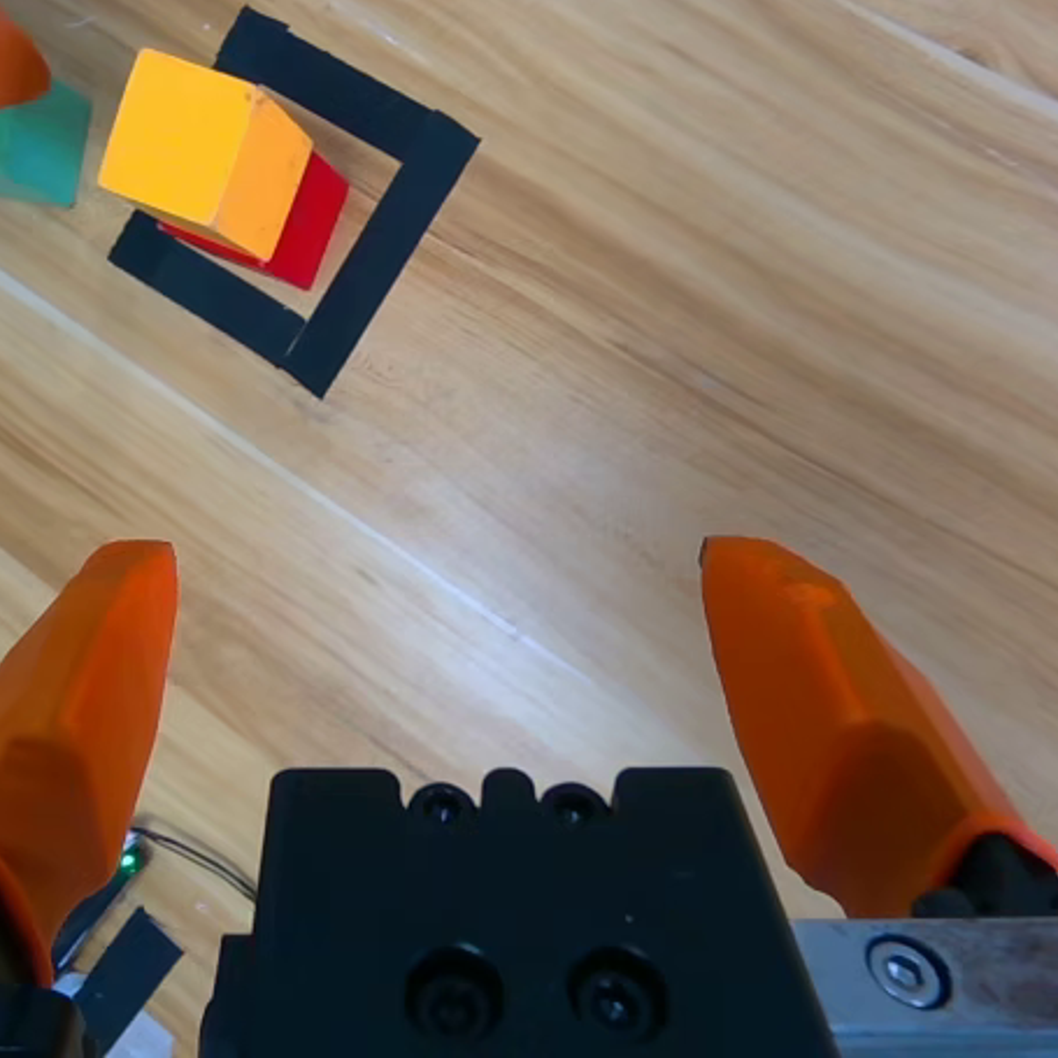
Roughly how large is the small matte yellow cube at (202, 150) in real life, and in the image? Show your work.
Real span: about 5.2 cm
Endpoints: (117, 117), (296, 187)
Span in pixels = sqrt((296 - 117)^2 + (187 - 117)^2) = 192 px
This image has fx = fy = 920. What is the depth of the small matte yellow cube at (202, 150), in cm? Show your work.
Distance from the camera = focal length * real span / span in pixels = 920 * 5.2 / 192 = 24.9 cm
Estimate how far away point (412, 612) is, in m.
0.315
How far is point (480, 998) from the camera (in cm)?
6.7
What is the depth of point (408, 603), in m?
0.315
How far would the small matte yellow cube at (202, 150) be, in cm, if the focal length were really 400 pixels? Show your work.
Distance from the camera = focal length * real span / span in pixels = 400 * 5.2 / 192 = 10.8 cm
